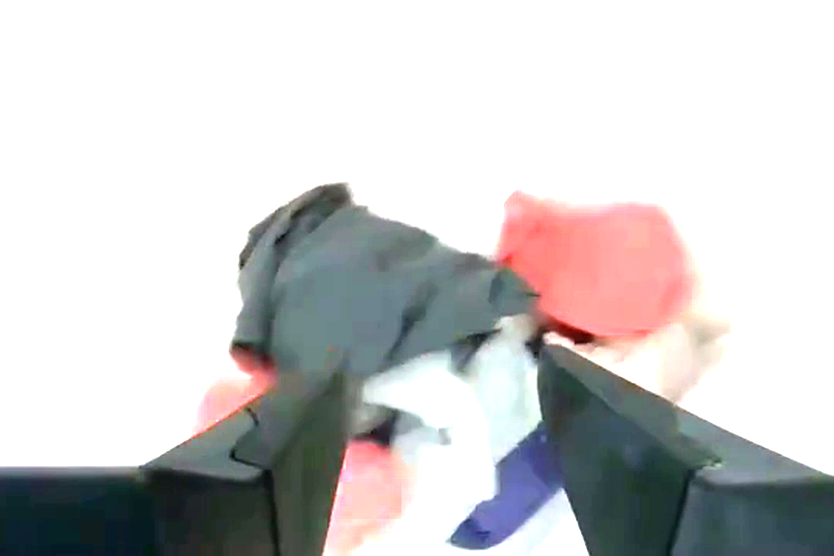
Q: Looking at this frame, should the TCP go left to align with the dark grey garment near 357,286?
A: yes
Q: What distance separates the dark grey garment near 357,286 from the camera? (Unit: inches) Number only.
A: 10.7
